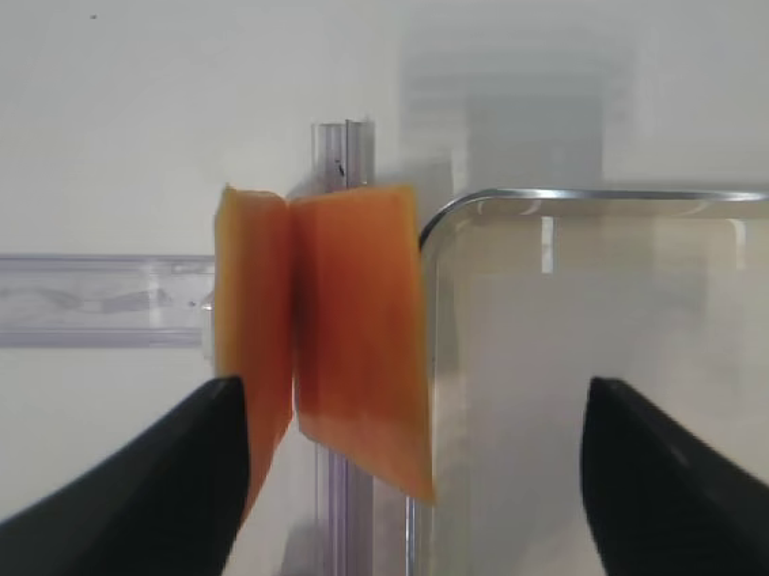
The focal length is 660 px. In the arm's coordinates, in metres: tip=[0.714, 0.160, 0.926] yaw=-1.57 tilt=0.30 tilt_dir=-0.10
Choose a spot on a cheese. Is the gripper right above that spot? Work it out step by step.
Cheese: pixel (330, 321)
Where the gripper would land: (408, 347)
Gap right in the picture: about -0.022 m
Gap up in the picture: about 0.000 m
Picture right, in the arm's axes = (cos(yaw), sin(yaw)) = (cos(-1.57), sin(-1.57)) = (0.001, -1.000)
Picture up, in the arm's axes = (-sin(yaw), cos(yaw)) = (1.000, 0.001)
Move = gap right * picture right + gap up * picture up = -0.022 * (0.001, -1.000) + 0.000 * (1.000, 0.001) = (0.000, 0.022) m
Goal = tip + move = (0.714, 0.160) + (0.000, 0.022) = (0.714, 0.182) m
Distance to move = sqrt(0.000^2 + 0.022^2) = 0.022 m
Lined up (within 0.02 m)? 0.022 >= 0.02, so no
